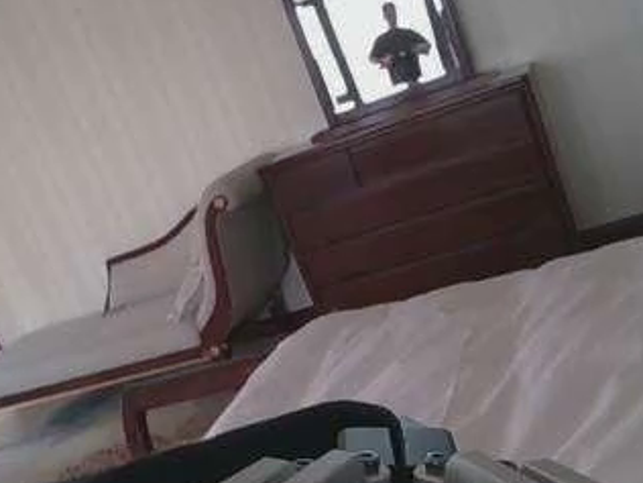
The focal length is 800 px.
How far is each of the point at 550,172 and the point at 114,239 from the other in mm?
2235

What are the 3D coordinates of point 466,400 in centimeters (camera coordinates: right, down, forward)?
(21.5, 23.6, 116.9)

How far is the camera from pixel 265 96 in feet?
12.023

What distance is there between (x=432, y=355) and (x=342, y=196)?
188.8cm

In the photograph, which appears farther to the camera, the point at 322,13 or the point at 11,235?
the point at 11,235

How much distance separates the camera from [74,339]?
3800mm

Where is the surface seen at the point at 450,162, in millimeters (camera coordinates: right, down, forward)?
(496, -304, 3056)

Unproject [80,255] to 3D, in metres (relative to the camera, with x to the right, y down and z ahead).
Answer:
(-1.251, 0.076, 4.187)

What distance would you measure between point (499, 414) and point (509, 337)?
265 millimetres

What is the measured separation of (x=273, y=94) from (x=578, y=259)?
2300 mm

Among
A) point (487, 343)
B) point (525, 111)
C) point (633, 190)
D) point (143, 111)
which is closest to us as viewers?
point (487, 343)

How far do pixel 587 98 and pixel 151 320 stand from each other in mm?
2108

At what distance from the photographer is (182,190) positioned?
154.36 inches

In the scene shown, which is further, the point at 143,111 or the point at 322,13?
the point at 143,111

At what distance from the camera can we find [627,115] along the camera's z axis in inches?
128.59

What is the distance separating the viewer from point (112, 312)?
156.83 inches

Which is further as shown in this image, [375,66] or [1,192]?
[1,192]

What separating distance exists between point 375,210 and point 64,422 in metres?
1.886

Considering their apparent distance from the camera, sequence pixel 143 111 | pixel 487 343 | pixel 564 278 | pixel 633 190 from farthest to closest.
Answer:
pixel 143 111 → pixel 633 190 → pixel 564 278 → pixel 487 343

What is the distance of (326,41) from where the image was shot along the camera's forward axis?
348.5 centimetres

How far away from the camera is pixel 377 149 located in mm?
3121

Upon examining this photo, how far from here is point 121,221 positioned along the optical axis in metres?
4.064

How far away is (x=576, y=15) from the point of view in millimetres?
3209
